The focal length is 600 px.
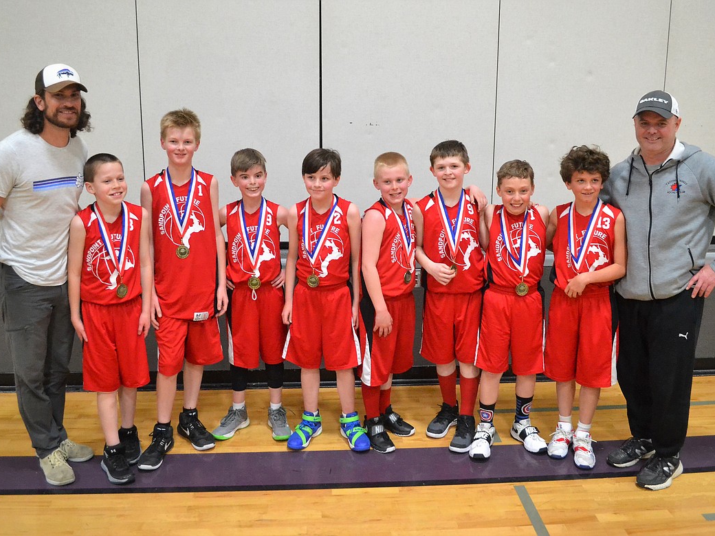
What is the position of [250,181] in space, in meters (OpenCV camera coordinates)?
(-0.54, -0.43, 3.03)

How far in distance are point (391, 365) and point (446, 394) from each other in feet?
1.44

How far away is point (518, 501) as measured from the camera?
2.76 meters

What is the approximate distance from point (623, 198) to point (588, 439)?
1.24m

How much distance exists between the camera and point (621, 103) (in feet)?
13.3

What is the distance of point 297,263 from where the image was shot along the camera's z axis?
312 centimetres

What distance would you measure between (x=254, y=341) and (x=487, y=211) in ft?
4.62

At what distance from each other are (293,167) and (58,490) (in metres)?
2.27

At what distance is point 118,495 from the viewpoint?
9.24ft

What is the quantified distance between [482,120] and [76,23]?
2.63 meters

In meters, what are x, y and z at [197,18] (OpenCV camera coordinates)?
(-0.99, -1.55, 3.73)

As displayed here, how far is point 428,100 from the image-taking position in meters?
3.93

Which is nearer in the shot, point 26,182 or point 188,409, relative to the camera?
point 26,182

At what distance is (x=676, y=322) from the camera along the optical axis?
2.78 m

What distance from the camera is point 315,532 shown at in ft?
8.35

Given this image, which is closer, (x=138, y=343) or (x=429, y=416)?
(x=138, y=343)

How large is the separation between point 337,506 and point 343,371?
703 mm

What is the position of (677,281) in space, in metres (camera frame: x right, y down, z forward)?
(1.47, 0.06, 2.75)

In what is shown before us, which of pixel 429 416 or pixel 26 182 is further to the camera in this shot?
pixel 429 416

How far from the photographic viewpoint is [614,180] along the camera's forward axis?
2947 mm

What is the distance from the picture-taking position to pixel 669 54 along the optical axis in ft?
13.1
